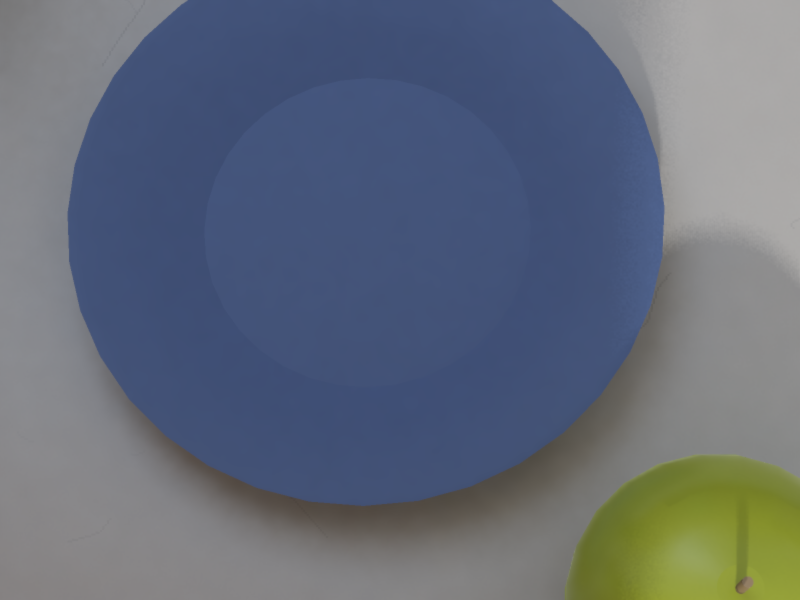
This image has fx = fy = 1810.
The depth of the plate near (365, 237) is 50.5 cm.
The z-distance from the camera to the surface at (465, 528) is 48.4 cm.
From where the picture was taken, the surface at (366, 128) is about 51.4 cm away.
